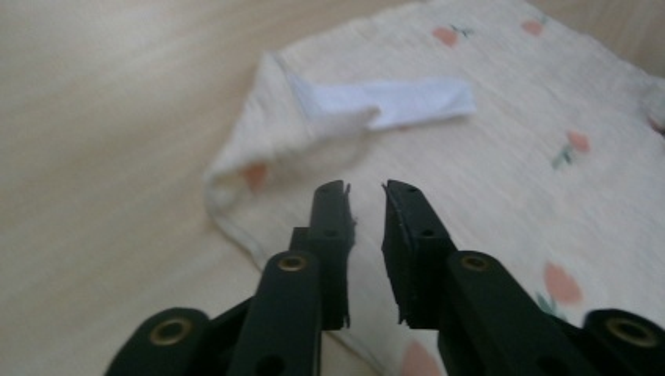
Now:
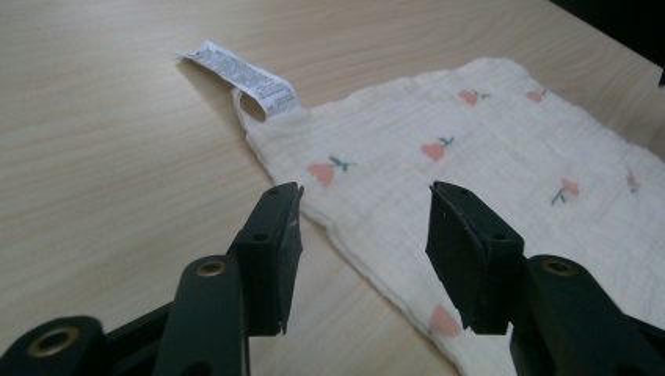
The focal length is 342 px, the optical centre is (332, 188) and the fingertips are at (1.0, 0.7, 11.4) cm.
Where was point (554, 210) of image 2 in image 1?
[557, 176]
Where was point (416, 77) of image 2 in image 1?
[375, 16]
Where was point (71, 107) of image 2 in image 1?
out of view
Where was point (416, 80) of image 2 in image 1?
[375, 20]
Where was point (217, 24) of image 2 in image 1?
out of view
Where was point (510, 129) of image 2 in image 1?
[500, 73]
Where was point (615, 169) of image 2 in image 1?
[634, 113]
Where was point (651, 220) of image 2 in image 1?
out of view
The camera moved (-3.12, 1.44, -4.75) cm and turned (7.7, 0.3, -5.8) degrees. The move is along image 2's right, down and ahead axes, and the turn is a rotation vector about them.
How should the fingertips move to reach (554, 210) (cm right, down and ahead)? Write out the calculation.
In image 1: (557, 176)
Lens distortion: small
With the camera's turn undone = (557, 176) rotated by (-7.7, -0.3, 5.8) degrees = (554, 245)
Shift in y = 245 − 210 = 35 px
Pixels from centre = 245 − 188 = 57 px
Depth = (focal length × move down − pixels from centre × move ahead) ÷ shift = (342 × 1.44 − 57 × (-4.75)) ÷ 35 = (492.48 − (-270.75)) ÷ 35 = 763.23 ÷ 35 = 21.8 cm
Right of the camera = (x − centre x) × depth ÷ focal length = (554 − 332) × 21.8 ÷ 342 = 14.2 cm
Down from the camera = (y − centre y) × depth ÷ focal length = (210 − 188) × 21.8 ÷ 342 = 1.4 cm
From the fingertips = (right, down, depth) − fingertips = (14.2, 1.4, 21.8) − (1.0, 0.7, 11.4) = (13.2, 0.7, 10.4) cm
If I closed now, would that point be between the fingertips? no
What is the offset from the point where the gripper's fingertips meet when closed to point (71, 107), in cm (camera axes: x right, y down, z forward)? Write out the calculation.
In image 1: out of view, so can't triangulate
Depth ≈ 18.0 cm
Right of the camera ≈ -13.9 cm
Down from the camera ≈ -4.3 cm
From the fingertips = (right, down, depth) − fingertips = (-13.9, -4.3, 18.0) − (1.0, 0.7, 11.4) = (-14.9, -5.0, 6.6) cm
If I closed now, would that point be between the fingertips? no
